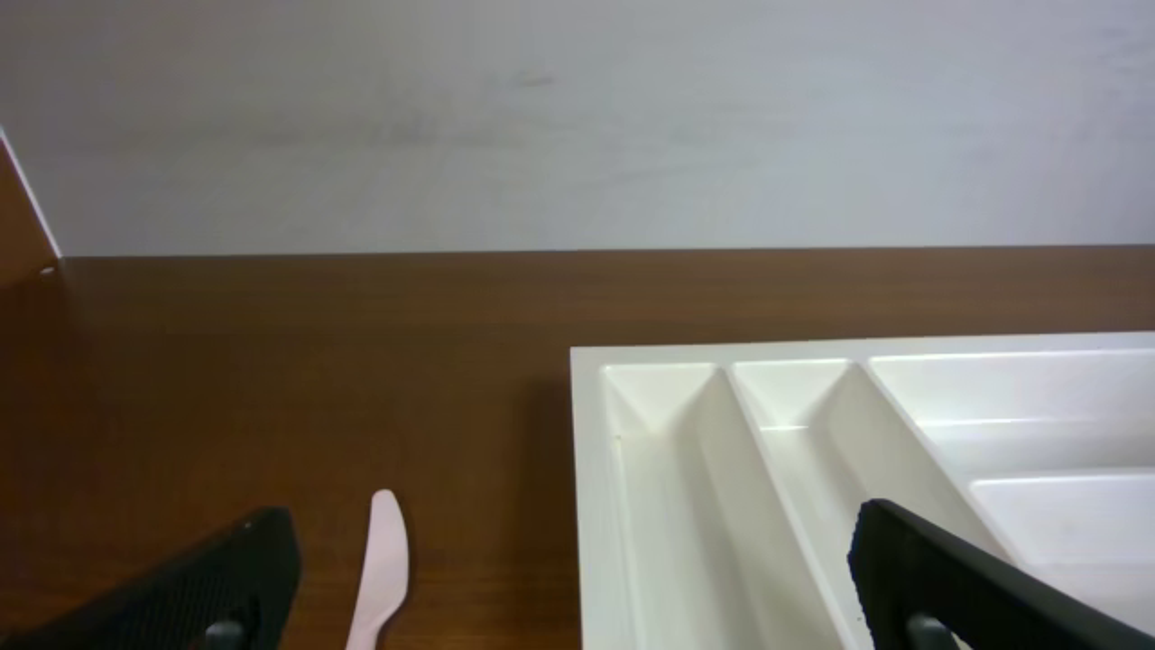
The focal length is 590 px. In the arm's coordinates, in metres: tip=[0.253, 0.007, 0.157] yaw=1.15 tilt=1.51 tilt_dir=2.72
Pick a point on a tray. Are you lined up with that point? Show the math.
Tray: pixel (740, 439)
Where the gripper would land, going straight down: below the picture
Offset right in the picture ≈ 0.085 m
Offset up in the picture ≈ 0.176 m
Picture right, in the arm's axes = (cos(yaw), sin(yaw)) = (cos(1.15), sin(1.15)) = (0.408, 0.913)
Picture up, in the arm's axes = (-sin(yaw), cos(yaw)) = (-0.913, 0.408)
Move = offset right × picture right + offset up × picture up = 0.085 × (0.408, 0.913) + 0.176 × (-0.913, 0.408) = (-0.126, 0.149) m
New position = tip + move = (0.253, 0.007) + (-0.126, 0.149) = (0.127, 0.156) m
Distance to move = √((-0.126)² + 0.149²) = 0.195 m
Lined up (within 0.02 m)? 0.195 ≥ 0.02, so no
